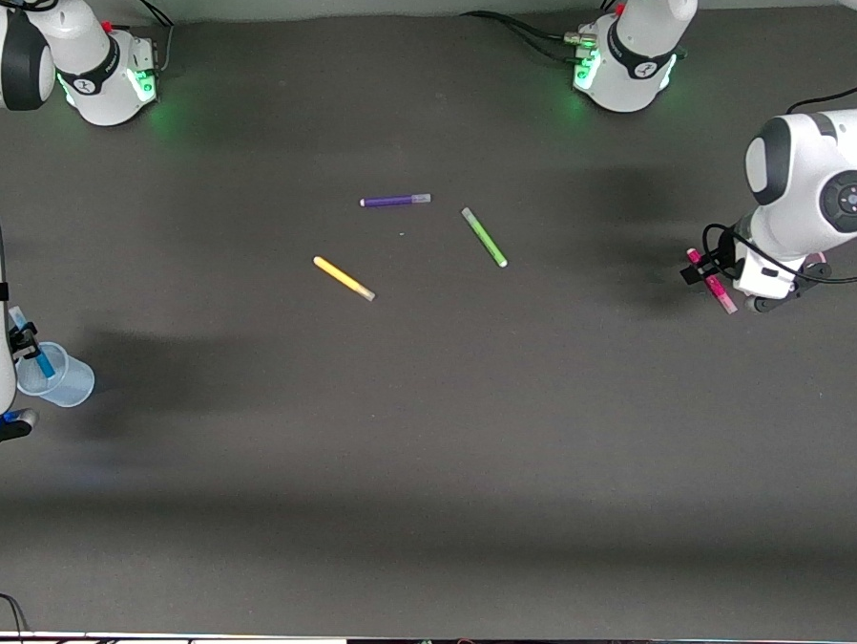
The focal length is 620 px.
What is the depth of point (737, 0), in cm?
130.1
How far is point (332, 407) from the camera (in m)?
1.050
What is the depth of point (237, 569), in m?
0.970
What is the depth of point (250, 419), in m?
1.050
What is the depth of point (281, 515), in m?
0.995
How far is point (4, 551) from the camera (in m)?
0.988
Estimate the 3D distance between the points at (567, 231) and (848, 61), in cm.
70.7
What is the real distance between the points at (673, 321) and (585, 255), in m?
0.184
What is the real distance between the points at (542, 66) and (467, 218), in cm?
38.8
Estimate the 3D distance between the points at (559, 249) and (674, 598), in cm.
58.1
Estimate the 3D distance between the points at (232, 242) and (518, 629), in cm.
79.8
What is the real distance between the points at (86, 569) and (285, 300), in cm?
53.6
